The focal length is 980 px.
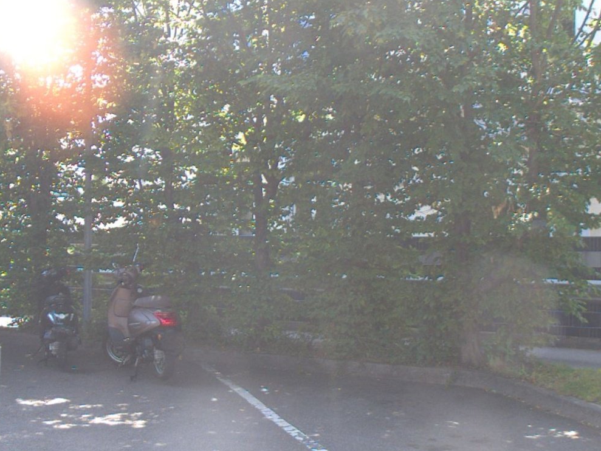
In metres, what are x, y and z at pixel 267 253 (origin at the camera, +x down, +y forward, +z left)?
(0.33, 11.98, 0.41)

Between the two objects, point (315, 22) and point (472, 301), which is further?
point (315, 22)

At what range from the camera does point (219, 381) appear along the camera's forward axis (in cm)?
1007

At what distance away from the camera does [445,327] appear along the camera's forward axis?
10.6 m

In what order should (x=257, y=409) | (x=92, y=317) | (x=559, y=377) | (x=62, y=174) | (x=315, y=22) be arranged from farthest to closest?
(x=62, y=174) > (x=92, y=317) > (x=315, y=22) > (x=559, y=377) > (x=257, y=409)

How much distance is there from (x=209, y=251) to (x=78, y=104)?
235 centimetres

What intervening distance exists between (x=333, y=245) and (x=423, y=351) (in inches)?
58.0

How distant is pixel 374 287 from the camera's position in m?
11.2

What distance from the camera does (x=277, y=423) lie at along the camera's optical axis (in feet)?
26.3

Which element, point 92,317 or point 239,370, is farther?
point 92,317

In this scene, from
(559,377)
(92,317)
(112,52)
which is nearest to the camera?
(559,377)

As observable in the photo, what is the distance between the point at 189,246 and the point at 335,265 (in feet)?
6.22

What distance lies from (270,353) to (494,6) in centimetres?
441

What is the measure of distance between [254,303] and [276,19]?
319 cm

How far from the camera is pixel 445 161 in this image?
1018cm

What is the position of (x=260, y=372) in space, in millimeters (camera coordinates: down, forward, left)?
(1553, 10829, 444)

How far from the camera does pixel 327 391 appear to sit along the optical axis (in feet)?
31.8

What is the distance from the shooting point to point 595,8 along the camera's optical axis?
10.3 m

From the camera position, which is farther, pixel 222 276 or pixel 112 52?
pixel 222 276

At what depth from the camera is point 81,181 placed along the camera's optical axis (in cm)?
1401

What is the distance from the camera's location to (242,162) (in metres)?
11.9

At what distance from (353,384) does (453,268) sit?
151 cm

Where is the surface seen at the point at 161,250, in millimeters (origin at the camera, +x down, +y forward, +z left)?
(290, 11937, 1696)
